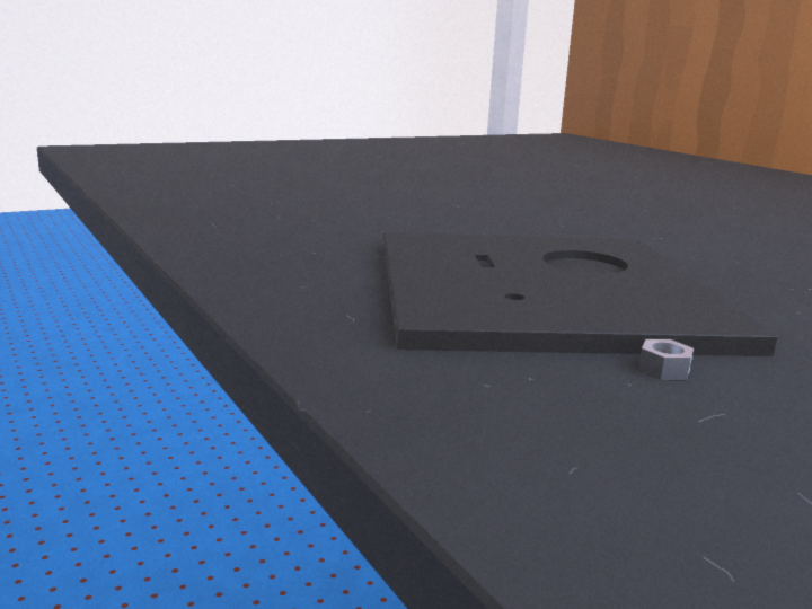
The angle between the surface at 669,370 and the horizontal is 90 degrees.
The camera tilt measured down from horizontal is 19 degrees.
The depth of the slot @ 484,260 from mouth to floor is 4 mm.
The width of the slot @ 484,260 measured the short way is 8 mm.
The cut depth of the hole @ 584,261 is 5 mm.
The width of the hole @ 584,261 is 49 mm.
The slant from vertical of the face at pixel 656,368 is 1 degree.
